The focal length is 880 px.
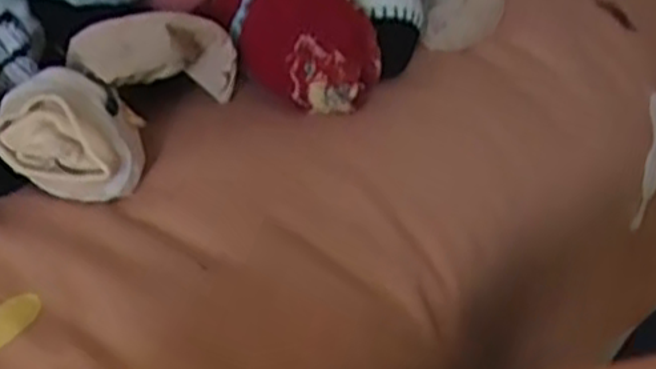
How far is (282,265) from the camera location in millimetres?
387

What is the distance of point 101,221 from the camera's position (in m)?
0.40

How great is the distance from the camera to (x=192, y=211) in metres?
0.41

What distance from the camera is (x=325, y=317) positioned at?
0.38 m

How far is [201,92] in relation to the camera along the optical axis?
0.49 meters

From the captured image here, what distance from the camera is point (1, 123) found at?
0.40 meters

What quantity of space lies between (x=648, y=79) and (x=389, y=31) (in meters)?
0.31

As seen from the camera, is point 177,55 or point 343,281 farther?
point 177,55

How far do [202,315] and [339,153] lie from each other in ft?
0.41

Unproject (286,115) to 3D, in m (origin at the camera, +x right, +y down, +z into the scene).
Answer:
(-0.022, -0.037, 0.477)

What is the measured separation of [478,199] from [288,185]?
0.335 ft

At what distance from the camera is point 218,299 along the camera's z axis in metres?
0.36

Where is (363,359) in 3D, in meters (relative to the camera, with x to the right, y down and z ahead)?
(0.015, 0.073, 0.374)

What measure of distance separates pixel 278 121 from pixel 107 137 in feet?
0.33

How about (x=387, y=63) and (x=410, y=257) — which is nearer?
(x=410, y=257)

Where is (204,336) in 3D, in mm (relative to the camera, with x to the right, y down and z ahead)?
(-49, 60, 349)

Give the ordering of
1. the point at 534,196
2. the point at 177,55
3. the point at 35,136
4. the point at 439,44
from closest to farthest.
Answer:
the point at 35,136, the point at 177,55, the point at 534,196, the point at 439,44

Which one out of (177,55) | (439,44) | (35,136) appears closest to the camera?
(35,136)

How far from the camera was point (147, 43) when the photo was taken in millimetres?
431

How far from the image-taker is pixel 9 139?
391mm

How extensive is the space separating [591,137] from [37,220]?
34.9 centimetres

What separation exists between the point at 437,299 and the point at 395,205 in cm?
5.2

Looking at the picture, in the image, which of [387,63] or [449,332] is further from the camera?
[387,63]
